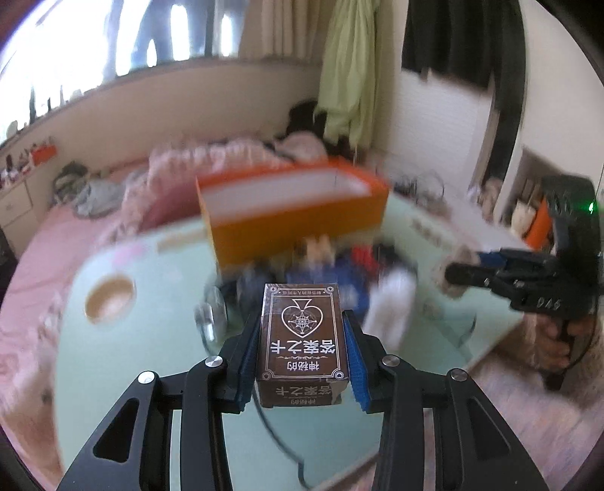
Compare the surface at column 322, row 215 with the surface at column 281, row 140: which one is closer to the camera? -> The surface at column 322, row 215
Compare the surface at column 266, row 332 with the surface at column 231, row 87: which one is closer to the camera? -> The surface at column 266, row 332
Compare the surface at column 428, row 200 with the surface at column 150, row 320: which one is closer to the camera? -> The surface at column 150, row 320
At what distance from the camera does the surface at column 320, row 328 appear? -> 10.4 centimetres
